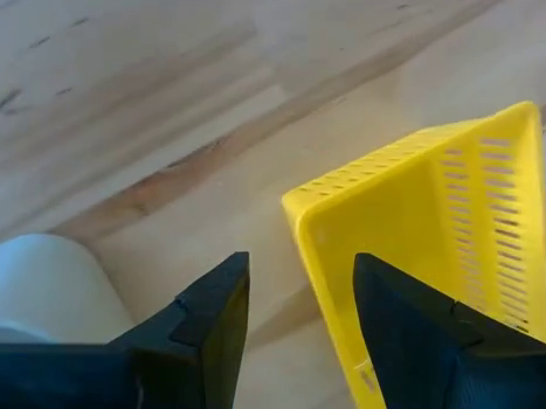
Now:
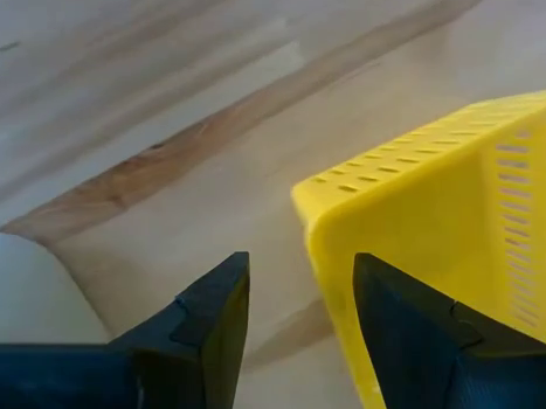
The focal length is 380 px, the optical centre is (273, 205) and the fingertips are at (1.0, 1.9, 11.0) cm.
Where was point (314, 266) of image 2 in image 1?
[302, 256]
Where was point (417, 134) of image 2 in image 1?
[378, 153]
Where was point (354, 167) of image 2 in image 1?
[329, 179]
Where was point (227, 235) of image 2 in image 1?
[229, 233]
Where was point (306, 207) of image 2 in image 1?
[292, 210]
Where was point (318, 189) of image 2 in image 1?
[301, 196]
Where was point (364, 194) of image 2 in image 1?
[334, 197]
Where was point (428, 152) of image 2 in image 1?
[382, 167]
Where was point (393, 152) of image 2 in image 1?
[358, 167]
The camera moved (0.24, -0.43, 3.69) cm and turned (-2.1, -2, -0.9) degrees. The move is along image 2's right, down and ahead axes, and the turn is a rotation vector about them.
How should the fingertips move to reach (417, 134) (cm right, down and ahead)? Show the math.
Match in image 1: (378, 153)
Lens distortion: small
Without the rotation = (378, 153) rotated by (2.1, 2, 0.9) degrees = (394, 140)
Parallax in x = 394 - 417 = -23 px
Pixels from centre = 394 - 273 = 121 px
Depth = (focal length · move right - pixels from centre · move ahead) / parallax = (380 · 0.24 - 121 · 3.69) / (-23) = (91.2 - 446.49) / (-23) = -355.29 / (-23) = 15.4 cm
Right of the camera = (x - centre x) · depth / focal length = (417 - 273) · 15.4 / 380 = 5.8 cm
Down from the camera = (y - centre y) · depth / focal length = (134 - 205) · 15.4 / 380 = -2.9 cm
Offset = (right, down, depth) - fingertips = (5.8, -2.9, 15.4) - (1.0, 1.9, 11.0) = (4.8, -4.8, 4.4) cm
Between the fingers? no
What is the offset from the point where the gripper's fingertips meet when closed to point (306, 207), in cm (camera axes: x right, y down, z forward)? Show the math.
Match in image 1: (292, 210)
Lens distortion: small
Without the rotation = (292, 210) rotated by (2.1, 2, 0.9) degrees = (305, 196)
Parallax in y = 196 - 207 = -11 px
Pixels from centre = 196 - 205 = -9 px
Depth = (focal length · move down - pixels from centre · move ahead) / parallax = (380 · (-0.43) - (-9) · 3.69) / (-11) = (-163.4 - (-33.21)) / (-11) = -130.19 / (-11) = 11.8 cm
Right of the camera = (x - centre x) · depth / focal length = (306 - 273) · 11.8 / 380 = 1.0 cm
Down from the camera = (y - centre y) · depth / focal length = (207 - 205) · 11.8 / 380 = 0.1 cm
Offset = (right, down, depth) - fingertips = (1.0, 0.1, 11.8) - (1.0, 1.9, 11.0) = (0.0, -1.8, 0.8) cm
Between the fingers? maybe
